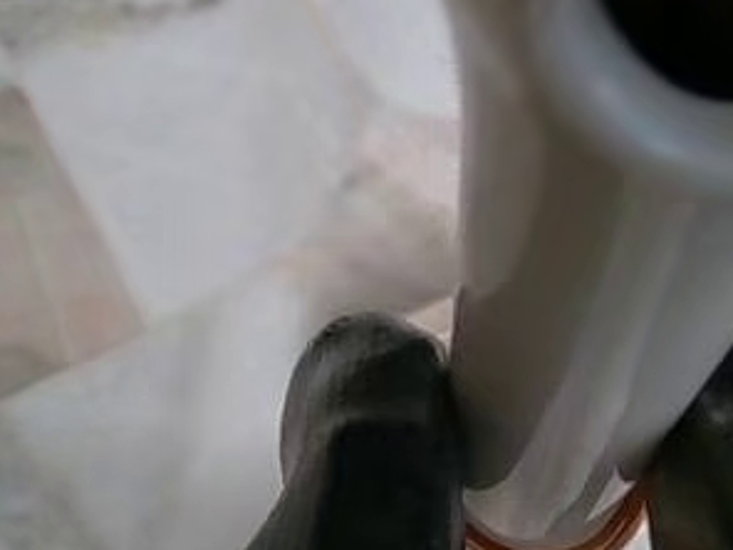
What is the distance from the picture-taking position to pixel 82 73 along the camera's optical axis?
87.6 centimetres

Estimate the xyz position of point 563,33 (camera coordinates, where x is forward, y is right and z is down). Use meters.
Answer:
(0.069, 0.014, -0.017)

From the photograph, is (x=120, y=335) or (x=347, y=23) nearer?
(x=120, y=335)

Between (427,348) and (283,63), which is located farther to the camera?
(283,63)

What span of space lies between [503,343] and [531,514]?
0.089ft

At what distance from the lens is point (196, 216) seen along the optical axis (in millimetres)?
866

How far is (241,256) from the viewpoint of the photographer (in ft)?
2.85

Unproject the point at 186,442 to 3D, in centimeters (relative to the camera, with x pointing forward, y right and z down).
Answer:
(79.8, -13.8, 13.1)

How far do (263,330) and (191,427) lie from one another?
0.10 metres

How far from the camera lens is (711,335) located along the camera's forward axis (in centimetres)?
6.7

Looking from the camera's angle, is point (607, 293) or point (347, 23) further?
point (347, 23)

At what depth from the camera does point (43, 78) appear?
86.6 centimetres

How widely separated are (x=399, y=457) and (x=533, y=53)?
29 millimetres

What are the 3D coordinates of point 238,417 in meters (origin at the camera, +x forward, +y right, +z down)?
(0.820, -0.101, 0.115)

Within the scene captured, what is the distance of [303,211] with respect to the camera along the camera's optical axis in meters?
0.90

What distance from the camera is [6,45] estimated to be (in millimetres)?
867

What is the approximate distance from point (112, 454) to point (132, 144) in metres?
0.26

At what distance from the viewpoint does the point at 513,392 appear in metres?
0.08

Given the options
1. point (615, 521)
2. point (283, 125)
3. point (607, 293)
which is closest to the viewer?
point (607, 293)

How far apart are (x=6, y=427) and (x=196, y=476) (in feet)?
0.47

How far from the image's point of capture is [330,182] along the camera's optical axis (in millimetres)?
916

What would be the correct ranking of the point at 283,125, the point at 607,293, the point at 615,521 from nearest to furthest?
the point at 607,293
the point at 615,521
the point at 283,125
